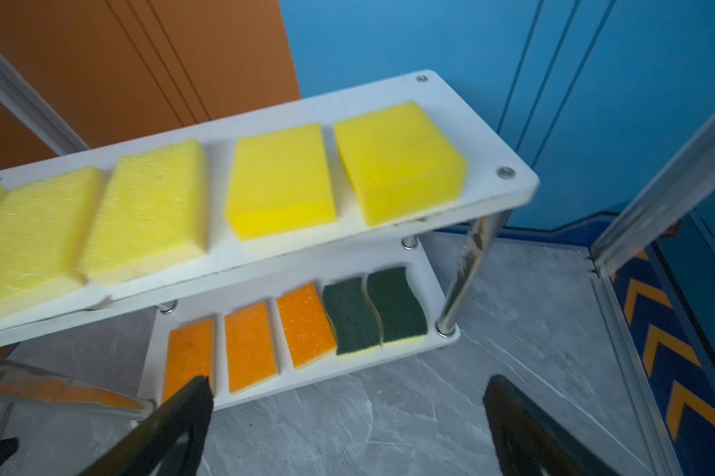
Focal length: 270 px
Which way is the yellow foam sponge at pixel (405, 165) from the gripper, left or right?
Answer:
right
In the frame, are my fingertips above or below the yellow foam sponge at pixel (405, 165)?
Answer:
below
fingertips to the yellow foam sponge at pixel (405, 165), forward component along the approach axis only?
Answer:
around 11.1 cm
